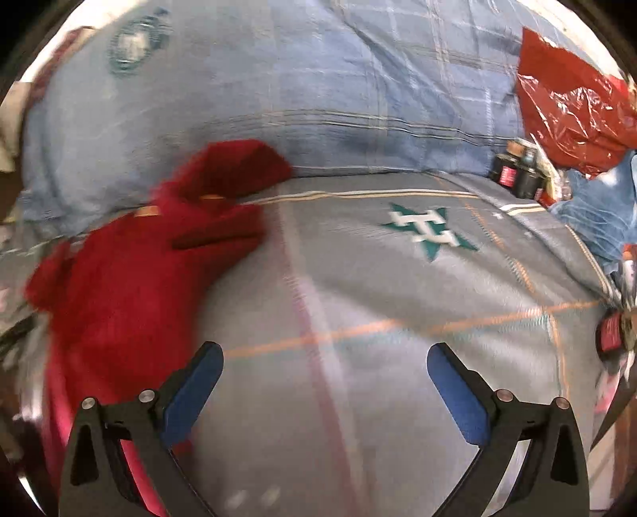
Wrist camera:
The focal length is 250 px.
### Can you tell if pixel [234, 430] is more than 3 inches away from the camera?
yes

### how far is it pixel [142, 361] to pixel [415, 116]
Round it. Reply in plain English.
The segment joining pixel [142, 361] and pixel [415, 116] has a length of 18 inches.

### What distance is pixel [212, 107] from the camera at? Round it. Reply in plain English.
In this image, the depth of pixel [212, 107] is roughly 11 inches.

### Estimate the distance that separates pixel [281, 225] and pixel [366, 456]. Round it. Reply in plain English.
From pixel [281, 225] to pixel [366, 456] it is 9 inches.

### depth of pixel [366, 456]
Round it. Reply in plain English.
The camera's distance to pixel [366, 456] comes out to 5 inches.

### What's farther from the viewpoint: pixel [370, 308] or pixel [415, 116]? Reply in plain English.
From the camera's viewpoint, the farther of pixel [370, 308] and pixel [415, 116] is pixel [415, 116].

